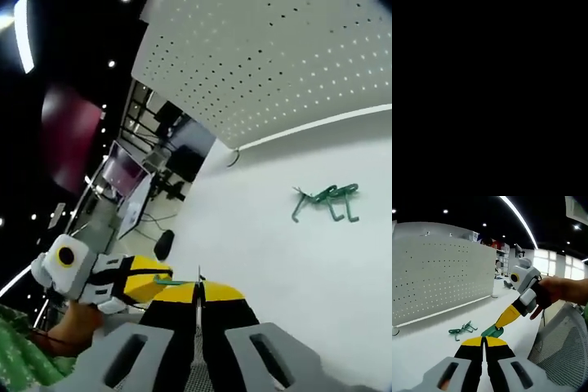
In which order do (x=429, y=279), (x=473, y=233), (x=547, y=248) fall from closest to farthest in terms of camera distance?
1. (x=429, y=279)
2. (x=473, y=233)
3. (x=547, y=248)

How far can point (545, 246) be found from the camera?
394.2 centimetres

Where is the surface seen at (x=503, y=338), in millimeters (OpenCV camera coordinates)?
(51, 158, 280)

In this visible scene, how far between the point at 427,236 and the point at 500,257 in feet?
13.816

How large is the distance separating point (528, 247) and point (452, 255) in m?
6.190

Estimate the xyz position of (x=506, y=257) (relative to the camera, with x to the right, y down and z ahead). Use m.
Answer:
(1.016, -2.120, 4.658)

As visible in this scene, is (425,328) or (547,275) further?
(547,275)

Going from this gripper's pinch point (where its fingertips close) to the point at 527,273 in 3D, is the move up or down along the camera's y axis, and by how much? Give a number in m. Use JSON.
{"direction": "up", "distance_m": 0.102}

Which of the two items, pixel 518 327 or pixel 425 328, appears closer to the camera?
pixel 425 328

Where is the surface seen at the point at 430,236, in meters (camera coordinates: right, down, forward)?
(-0.237, -0.243, 0.235)

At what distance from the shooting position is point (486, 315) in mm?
414

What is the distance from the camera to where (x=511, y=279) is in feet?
0.757

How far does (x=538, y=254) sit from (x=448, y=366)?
6239 mm

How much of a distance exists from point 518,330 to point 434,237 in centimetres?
52.7

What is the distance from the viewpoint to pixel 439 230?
1.886 meters

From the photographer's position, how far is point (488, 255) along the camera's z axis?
1.785ft

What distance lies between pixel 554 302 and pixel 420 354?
0.422 meters

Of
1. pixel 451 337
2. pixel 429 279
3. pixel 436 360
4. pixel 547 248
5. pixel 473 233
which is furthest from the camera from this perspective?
pixel 547 248

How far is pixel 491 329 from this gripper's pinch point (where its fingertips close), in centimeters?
3.0

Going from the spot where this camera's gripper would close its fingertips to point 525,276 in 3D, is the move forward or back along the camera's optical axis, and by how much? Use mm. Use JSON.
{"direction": "forward", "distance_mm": 69}

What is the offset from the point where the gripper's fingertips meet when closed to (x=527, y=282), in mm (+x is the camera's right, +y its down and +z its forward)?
(106, -82, 75)

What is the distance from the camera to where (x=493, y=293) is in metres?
0.759

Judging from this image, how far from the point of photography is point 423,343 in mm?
185

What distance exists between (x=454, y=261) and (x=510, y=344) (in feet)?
1.398

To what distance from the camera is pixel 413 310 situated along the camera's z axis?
0.843 feet

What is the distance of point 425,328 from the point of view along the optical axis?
25.6 cm

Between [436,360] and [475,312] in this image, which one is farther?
[475,312]
